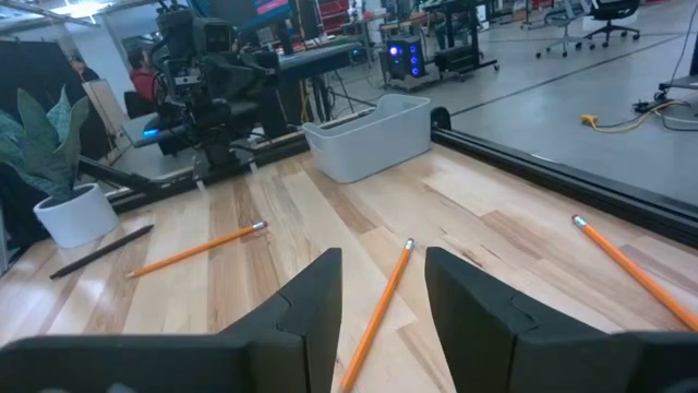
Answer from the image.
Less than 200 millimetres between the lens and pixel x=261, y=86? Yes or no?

no

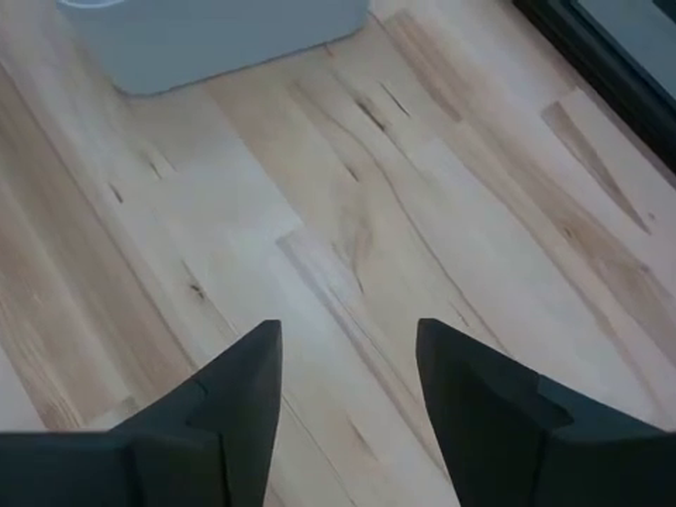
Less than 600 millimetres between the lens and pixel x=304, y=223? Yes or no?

yes

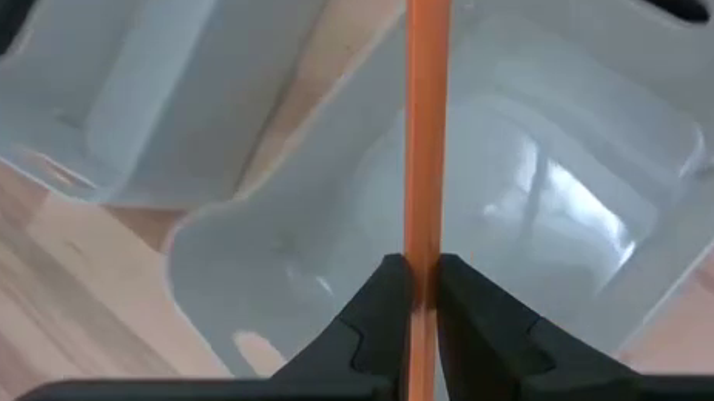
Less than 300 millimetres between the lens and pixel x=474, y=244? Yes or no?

yes

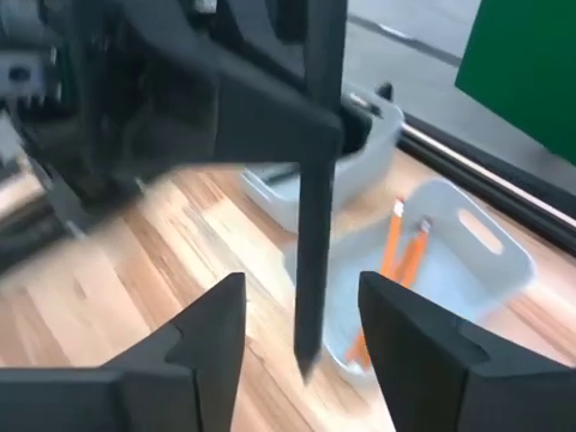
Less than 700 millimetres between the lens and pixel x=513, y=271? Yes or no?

yes

